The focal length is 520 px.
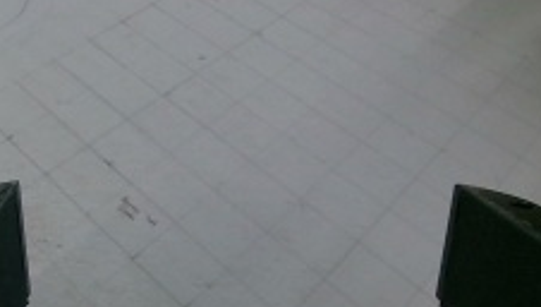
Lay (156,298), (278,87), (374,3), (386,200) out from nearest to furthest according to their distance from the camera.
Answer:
1. (156,298)
2. (386,200)
3. (278,87)
4. (374,3)

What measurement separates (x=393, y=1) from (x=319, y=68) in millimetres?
71

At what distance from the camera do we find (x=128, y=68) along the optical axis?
0.219m

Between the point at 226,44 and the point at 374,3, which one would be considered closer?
the point at 226,44

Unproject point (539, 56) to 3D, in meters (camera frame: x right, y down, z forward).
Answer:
(0.123, -0.045, 0.270)

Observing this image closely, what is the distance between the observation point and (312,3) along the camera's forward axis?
0.884 ft

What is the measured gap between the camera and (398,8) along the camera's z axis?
0.912 ft

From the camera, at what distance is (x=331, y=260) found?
178 millimetres

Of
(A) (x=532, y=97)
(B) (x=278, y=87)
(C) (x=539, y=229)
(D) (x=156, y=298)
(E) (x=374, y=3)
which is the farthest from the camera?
(E) (x=374, y=3)

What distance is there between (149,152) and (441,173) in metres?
0.112

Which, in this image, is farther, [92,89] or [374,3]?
[374,3]

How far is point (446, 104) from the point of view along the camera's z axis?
0.237 metres

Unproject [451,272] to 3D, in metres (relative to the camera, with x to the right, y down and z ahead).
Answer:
(0.034, 0.023, 0.105)

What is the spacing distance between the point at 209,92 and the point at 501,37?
149mm

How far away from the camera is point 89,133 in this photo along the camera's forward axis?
0.634 feet

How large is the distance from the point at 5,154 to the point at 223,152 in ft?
0.268

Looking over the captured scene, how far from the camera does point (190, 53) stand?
231mm

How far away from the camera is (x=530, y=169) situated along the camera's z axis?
0.723 ft

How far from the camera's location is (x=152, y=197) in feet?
0.589

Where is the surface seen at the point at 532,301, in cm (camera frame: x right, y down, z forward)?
(3.9, 2.2, 8.4)

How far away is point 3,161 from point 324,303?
0.403 feet

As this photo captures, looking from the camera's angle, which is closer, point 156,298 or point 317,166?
point 156,298

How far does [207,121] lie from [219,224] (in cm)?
4.8
